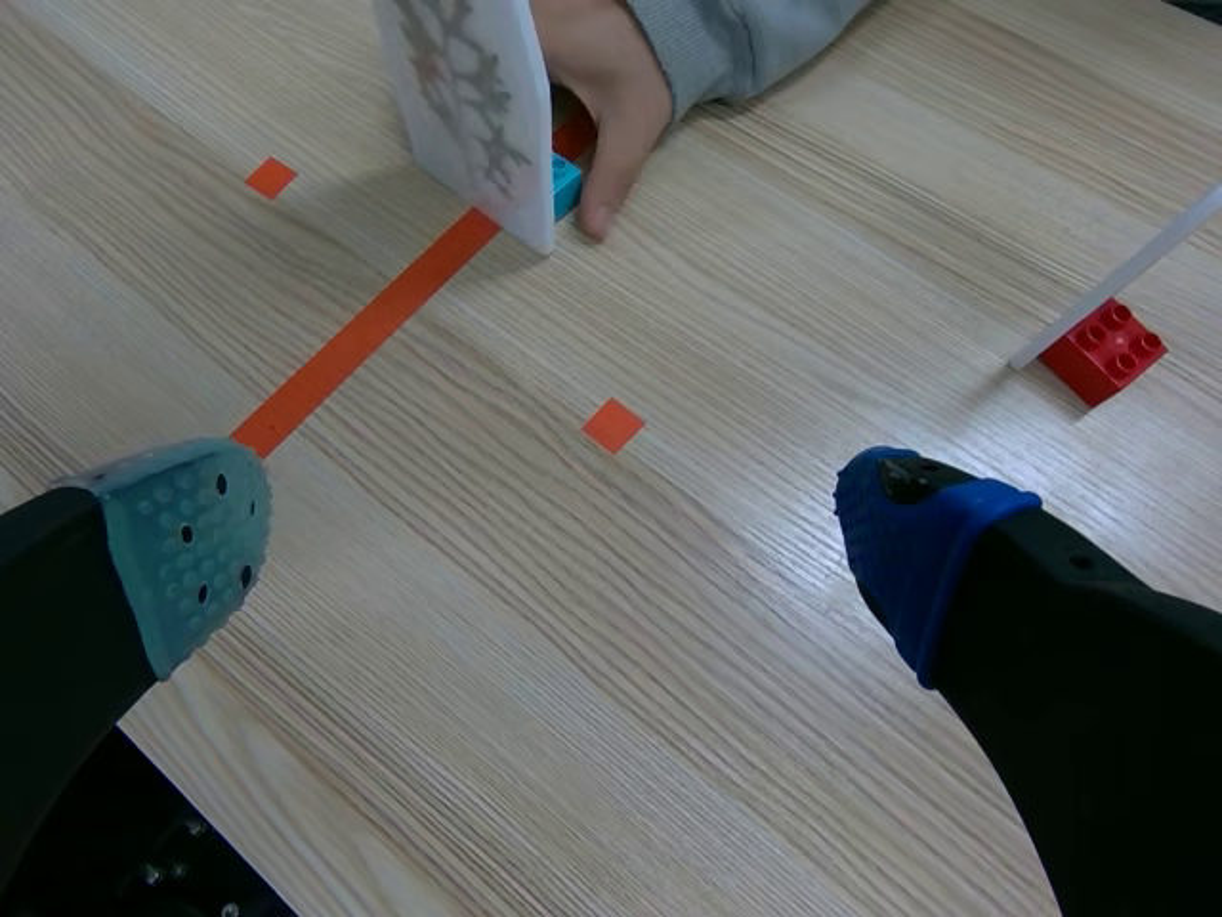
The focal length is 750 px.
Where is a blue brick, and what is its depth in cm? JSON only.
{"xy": [568, 186], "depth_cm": 35.0}
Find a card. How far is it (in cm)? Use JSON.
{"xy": [463, 106], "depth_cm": 30.6}
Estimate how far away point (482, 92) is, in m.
0.290
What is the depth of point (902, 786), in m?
0.270
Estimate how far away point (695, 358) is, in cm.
33.6
